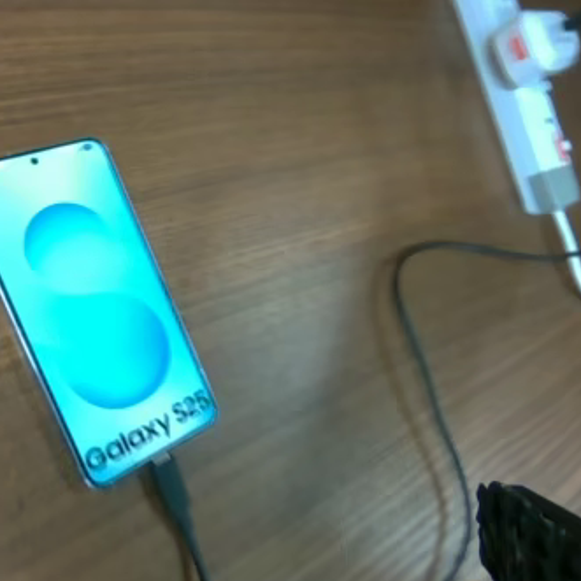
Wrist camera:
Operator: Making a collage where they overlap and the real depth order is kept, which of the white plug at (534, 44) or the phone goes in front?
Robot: the phone
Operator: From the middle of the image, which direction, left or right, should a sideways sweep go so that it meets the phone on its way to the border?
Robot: left
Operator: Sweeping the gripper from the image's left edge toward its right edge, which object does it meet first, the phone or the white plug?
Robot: the phone
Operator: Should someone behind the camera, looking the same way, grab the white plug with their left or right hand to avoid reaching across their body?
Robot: right
